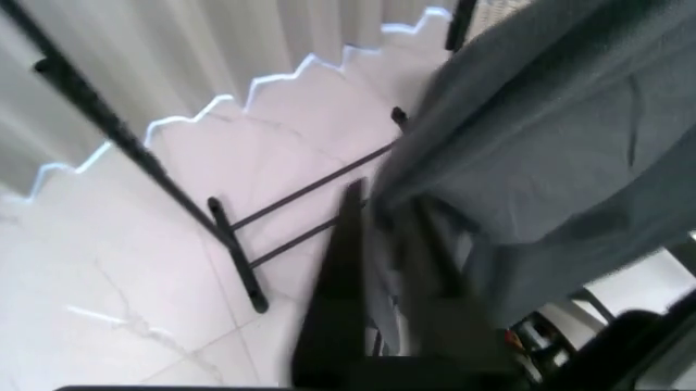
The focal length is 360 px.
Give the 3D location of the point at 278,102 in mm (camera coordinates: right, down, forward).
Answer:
(-248, -363, 1327)

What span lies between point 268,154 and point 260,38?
1.323 ft

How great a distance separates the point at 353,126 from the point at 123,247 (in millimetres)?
848

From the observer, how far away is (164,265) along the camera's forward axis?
1052mm

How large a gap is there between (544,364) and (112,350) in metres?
1.081

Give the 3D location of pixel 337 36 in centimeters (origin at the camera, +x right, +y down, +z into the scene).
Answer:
(-2.6, -59.6, 128.5)

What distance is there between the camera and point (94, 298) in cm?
100.9

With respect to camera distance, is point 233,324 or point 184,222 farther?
point 184,222

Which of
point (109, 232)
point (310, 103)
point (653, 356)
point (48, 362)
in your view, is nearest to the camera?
point (653, 356)

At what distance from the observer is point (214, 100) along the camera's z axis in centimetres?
131.4

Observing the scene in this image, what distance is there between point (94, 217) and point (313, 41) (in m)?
0.978

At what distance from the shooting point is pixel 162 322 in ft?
3.204

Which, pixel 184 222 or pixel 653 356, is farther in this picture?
pixel 184 222

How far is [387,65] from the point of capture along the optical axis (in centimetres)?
140.3

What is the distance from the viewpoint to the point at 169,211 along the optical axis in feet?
3.727

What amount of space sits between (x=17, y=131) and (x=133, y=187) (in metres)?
0.334

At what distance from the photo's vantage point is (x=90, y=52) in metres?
0.987

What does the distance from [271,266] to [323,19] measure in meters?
0.873

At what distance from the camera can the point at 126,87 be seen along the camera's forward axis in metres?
1.126

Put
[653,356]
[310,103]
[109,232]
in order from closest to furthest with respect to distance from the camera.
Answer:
[653,356], [109,232], [310,103]

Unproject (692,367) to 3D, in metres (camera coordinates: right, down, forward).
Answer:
(0.292, 0.142, 0.295)

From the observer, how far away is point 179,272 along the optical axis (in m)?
1.043

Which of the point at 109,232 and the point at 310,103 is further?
the point at 310,103
